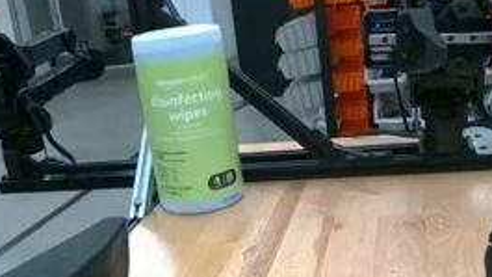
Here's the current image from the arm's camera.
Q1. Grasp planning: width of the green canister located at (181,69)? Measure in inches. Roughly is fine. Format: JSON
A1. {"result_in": 4}

